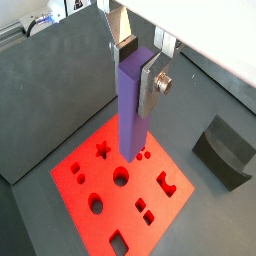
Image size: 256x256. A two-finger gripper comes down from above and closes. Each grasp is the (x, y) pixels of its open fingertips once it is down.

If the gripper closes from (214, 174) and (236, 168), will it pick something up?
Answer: Yes

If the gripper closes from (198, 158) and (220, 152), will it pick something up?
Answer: Yes

